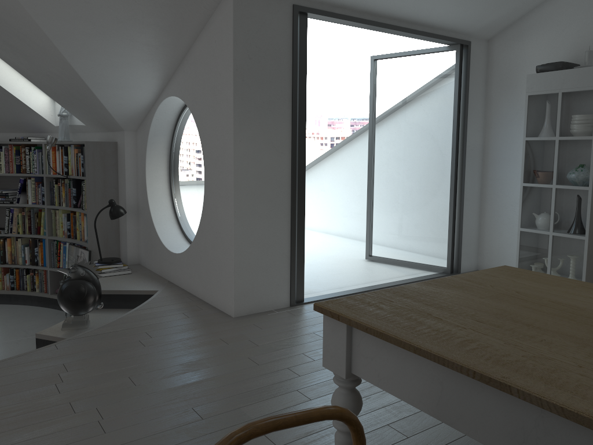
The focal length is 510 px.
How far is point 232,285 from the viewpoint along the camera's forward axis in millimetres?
3924

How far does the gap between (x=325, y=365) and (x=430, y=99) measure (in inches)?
1014

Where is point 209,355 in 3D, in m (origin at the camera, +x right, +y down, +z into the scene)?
(-0.54, 0.93, 3.20)

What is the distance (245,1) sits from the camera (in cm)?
375

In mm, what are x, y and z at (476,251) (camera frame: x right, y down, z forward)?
(1973, 482, 5613)

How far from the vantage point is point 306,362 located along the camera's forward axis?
3110 mm

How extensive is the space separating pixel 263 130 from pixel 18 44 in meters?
2.29

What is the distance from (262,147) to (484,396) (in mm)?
3003

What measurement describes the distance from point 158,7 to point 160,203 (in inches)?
90.2

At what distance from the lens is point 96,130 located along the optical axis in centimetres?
610

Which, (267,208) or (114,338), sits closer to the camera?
(114,338)

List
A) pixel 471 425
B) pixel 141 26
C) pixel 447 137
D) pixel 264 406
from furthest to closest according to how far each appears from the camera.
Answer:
pixel 447 137
pixel 141 26
pixel 264 406
pixel 471 425

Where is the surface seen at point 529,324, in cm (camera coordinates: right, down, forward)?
(64, 32, 142)

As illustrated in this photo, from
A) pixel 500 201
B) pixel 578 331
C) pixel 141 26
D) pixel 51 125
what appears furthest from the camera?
pixel 51 125

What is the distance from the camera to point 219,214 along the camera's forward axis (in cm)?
404

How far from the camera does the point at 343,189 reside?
7.68m

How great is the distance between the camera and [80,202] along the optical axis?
5.96 m

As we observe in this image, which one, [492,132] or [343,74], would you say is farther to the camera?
[343,74]

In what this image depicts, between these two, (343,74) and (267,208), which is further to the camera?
(343,74)

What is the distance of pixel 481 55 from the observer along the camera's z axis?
5.35 metres

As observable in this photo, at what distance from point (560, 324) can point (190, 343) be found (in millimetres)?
2503

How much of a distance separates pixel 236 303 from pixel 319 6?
2.44 metres

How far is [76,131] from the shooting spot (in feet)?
20.8
